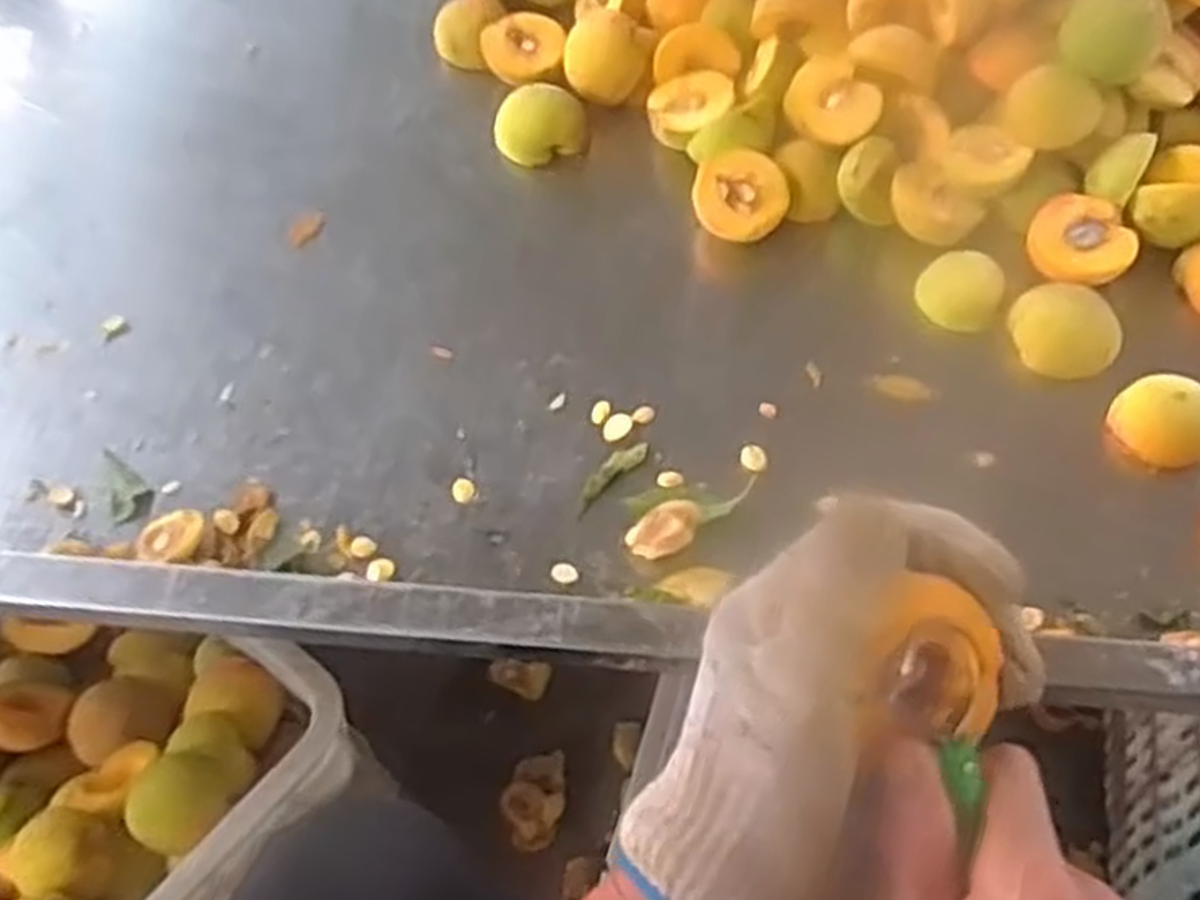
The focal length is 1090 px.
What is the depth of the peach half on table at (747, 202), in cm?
70.6
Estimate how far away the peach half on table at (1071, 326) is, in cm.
64.1
